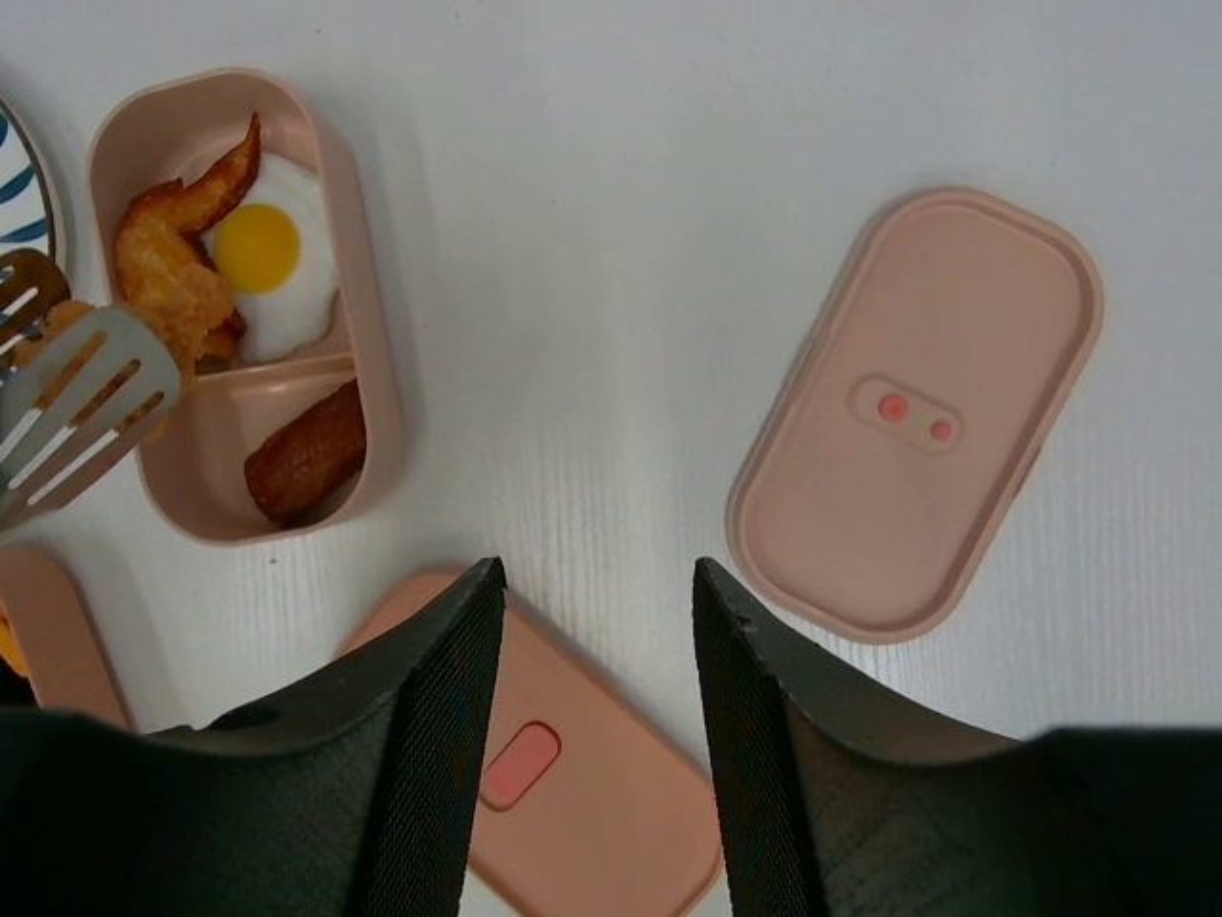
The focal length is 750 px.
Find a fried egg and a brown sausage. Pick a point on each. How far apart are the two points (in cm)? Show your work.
Fried egg: pixel (270, 249), depth ≈ 32.6 cm
Brown sausage: pixel (316, 449), depth ≈ 31.5 cm
Difference across the image ≈ 9.2 cm
Depth difference = 32.6 - 31.5 = 1.1 cm
Distance = sqrt(difference across the image^2 + depth difference^2) = sqrt(9.2^2 + 1.1^2) = 9.3 cm
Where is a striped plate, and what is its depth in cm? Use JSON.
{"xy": [31, 228], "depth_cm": 34.2}
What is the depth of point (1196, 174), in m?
0.297
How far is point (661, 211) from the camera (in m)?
0.320
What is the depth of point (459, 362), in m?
0.331
